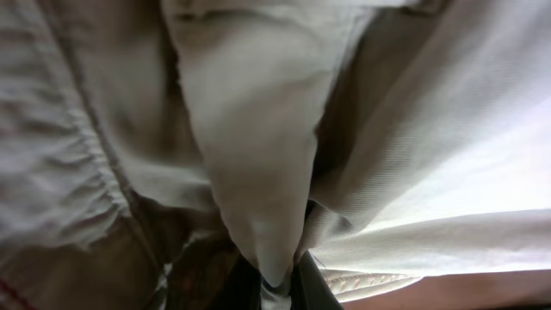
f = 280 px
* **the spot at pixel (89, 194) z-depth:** 87 millimetres
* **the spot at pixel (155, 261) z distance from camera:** 110 millimetres
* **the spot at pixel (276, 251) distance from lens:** 82 millimetres
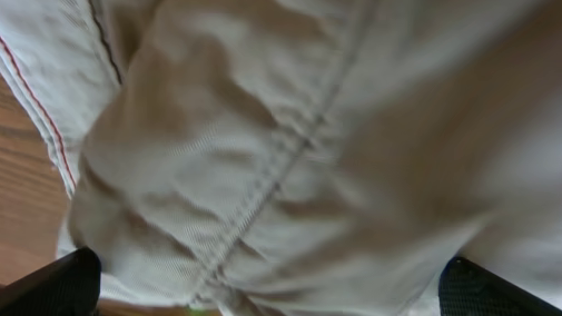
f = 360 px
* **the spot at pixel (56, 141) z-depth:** 118 millimetres
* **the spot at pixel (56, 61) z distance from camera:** 90 millimetres
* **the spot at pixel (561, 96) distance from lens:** 73 millimetres
